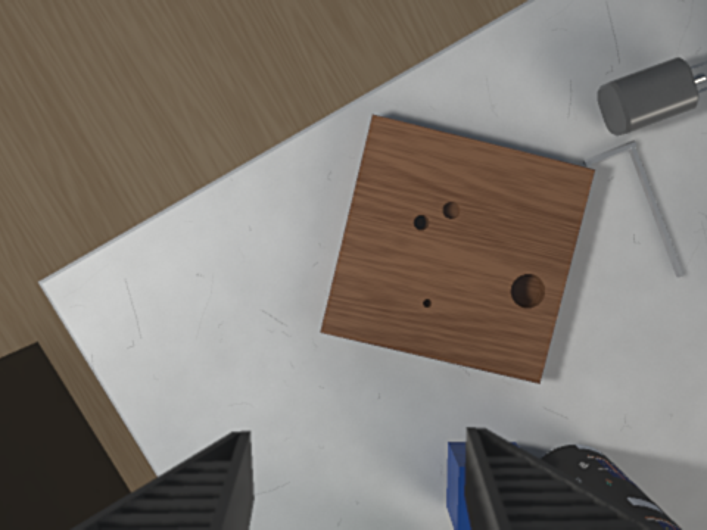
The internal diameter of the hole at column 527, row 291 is 0.7 in.
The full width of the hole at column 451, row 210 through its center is 0.4 in.
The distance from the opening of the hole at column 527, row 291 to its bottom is 0.6 in.
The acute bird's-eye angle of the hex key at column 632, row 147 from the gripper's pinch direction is 68 deg.
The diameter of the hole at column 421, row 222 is 0.3 in.
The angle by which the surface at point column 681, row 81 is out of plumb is 89 deg.
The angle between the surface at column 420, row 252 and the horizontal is 0 deg.
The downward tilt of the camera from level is 86 deg.
